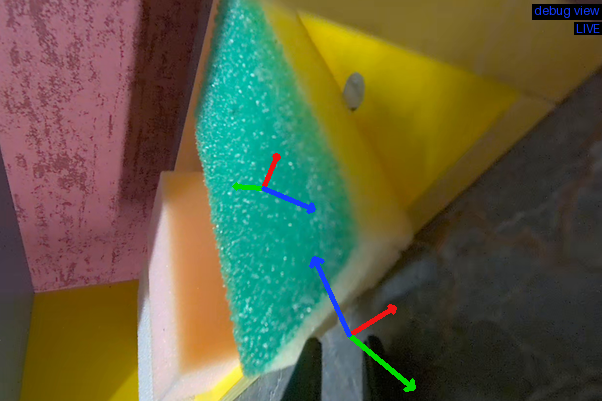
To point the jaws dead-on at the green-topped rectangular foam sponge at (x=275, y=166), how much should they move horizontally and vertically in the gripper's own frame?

To point right at the green-topped rectangular foam sponge at (x=275, y=166), I need to shift 1.6 cm left and 4.6 cm up.

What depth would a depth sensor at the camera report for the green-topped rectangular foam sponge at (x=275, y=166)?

The distance between the lens and the green-topped rectangular foam sponge at (x=275, y=166) is 9.2 cm.

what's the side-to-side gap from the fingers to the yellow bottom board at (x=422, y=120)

The sideways correction needed to align the end effector with the yellow bottom board at (x=422, y=120) is 2.0 cm right.

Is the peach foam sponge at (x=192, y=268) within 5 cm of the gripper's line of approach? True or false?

False.

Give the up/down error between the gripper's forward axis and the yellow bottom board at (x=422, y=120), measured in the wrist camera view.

According to the wrist camera, the yellow bottom board at (x=422, y=120) sits relative to the claw's center line at 6.4 cm up.

